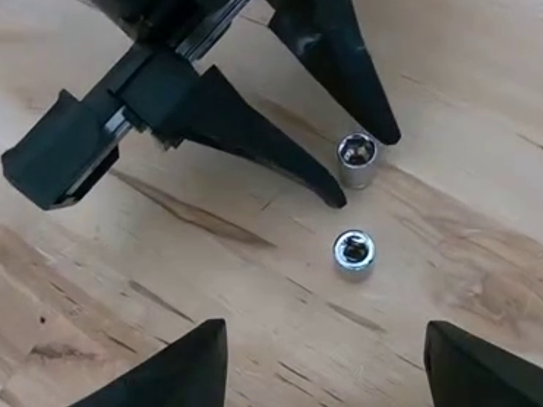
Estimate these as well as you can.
Input: I'm curious how wide the small silver socket @ (357, 151) is.
Output: ~1.5 cm
Input: How far into the scene is the small silver socket @ (357, 151), counting from the camera?
Output: ~19.4 cm
Input: Tell me how long the small silver socket @ (357, 151) is, end to end.
Output: ~2.2 cm
